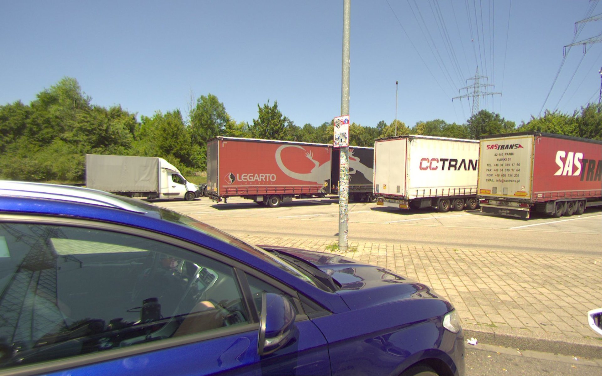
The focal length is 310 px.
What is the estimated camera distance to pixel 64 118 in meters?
37.0

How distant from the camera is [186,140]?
38132 mm

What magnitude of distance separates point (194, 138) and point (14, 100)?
23.7 m

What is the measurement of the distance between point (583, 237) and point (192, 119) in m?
44.7

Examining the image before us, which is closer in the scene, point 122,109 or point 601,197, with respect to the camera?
point 601,197

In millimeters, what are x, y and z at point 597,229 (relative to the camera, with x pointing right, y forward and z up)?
(11202, 11763, -1422)

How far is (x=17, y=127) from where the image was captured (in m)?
37.8

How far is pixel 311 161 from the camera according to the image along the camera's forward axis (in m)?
20.4

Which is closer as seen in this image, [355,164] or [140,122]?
[355,164]

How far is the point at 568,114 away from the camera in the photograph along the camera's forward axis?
37078 millimetres

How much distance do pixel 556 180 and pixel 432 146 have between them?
6229 millimetres

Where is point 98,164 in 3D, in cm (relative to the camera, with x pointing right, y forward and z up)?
(-1357, 2043, 167)

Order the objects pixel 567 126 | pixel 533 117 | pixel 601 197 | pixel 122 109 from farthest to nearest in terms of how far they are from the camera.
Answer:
pixel 122 109 > pixel 533 117 > pixel 567 126 > pixel 601 197

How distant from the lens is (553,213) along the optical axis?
16.0 m

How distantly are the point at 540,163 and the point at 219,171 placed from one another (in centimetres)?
1628

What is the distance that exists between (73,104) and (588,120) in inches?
2497

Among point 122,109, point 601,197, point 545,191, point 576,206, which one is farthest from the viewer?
point 122,109

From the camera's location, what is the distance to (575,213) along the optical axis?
1635cm

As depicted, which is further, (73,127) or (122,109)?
(122,109)

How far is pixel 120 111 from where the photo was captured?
44.2 meters

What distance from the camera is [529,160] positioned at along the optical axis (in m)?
14.2

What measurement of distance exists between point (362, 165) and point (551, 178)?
10.9 meters

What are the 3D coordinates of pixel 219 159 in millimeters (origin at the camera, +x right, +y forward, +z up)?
(-4714, 17326, 1665)
